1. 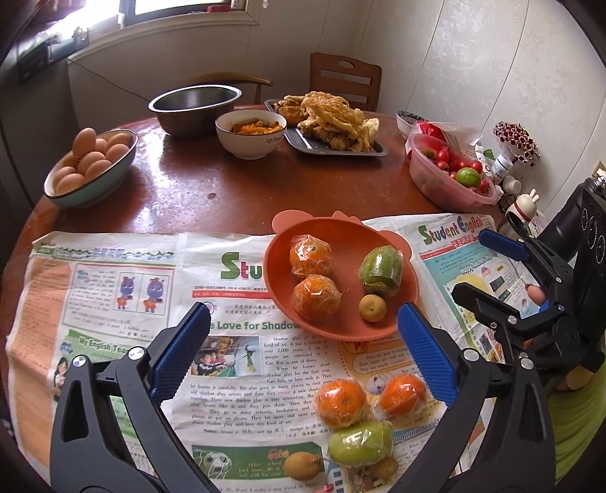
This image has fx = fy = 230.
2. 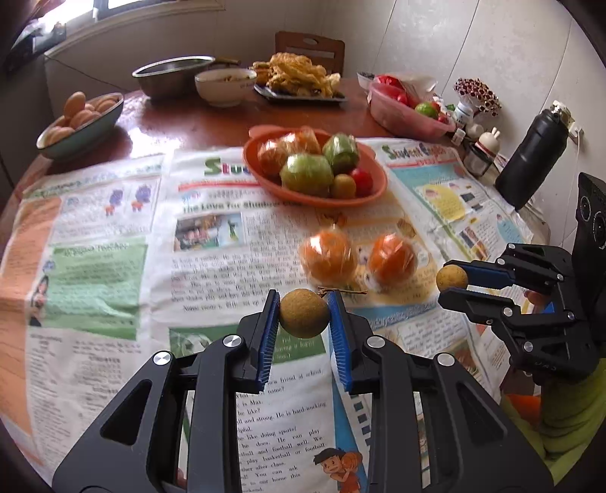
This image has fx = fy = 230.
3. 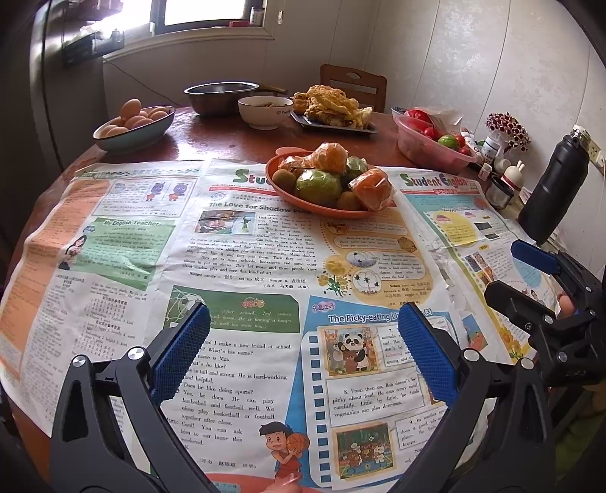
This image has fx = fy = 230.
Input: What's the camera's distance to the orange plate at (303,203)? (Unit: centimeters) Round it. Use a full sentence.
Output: By my estimate, the orange plate at (303,203) is 23 cm from the camera.
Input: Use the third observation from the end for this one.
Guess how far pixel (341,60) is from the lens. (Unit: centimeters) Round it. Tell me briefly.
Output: Along the camera's viewing axis, pixel (341,60) is 87 cm out.
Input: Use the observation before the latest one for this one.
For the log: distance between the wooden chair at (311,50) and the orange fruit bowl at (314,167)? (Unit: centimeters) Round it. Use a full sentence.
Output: A straight line from the wooden chair at (311,50) to the orange fruit bowl at (314,167) would be 117 cm long.
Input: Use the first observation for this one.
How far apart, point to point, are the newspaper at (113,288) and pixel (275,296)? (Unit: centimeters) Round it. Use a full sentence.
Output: The distance separating the newspaper at (113,288) and pixel (275,296) is roughly 17 cm.
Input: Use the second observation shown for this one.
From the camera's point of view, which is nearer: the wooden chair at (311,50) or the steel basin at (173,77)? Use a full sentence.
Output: For the wooden chair at (311,50) versus the steel basin at (173,77), closer to the camera is the steel basin.
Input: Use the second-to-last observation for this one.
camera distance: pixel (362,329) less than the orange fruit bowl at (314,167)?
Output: yes
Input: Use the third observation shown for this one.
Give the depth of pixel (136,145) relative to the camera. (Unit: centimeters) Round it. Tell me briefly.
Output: Measured from the camera, pixel (136,145) is 32 cm away.
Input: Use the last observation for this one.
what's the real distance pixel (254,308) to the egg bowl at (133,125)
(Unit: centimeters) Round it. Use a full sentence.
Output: The Euclidean distance from pixel (254,308) to the egg bowl at (133,125) measures 40 cm.
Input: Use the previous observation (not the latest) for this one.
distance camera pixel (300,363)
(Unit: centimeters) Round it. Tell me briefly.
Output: The distance between the lens and pixel (300,363) is 14 cm.
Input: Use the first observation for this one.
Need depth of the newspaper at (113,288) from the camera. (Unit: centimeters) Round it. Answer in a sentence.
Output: The camera's distance to the newspaper at (113,288) comes out to 18 cm.
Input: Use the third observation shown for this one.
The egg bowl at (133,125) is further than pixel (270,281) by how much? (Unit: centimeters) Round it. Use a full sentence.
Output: The depth of the egg bowl at (133,125) exceeds that of pixel (270,281) by 11 cm.
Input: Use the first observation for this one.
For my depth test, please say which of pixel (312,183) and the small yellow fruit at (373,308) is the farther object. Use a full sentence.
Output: Looking at pixel (312,183) and the small yellow fruit at (373,308), the one further back is pixel (312,183).
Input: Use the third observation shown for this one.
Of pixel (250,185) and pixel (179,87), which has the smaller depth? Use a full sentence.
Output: Comparing pixel (250,185) with pixel (179,87), the nearer to the camera is pixel (250,185).
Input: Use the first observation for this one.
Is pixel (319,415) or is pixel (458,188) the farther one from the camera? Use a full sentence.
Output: Given pixel (319,415) and pixel (458,188), the farther one from the lens is pixel (458,188).
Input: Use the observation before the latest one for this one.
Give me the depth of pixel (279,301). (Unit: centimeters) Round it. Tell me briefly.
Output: The distance from the camera to pixel (279,301) is 12 cm.
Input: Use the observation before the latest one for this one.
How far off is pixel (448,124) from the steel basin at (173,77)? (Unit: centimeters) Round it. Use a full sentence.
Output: The 3D distance between the steel basin at (173,77) and pixel (448,124) comes to 57 cm.
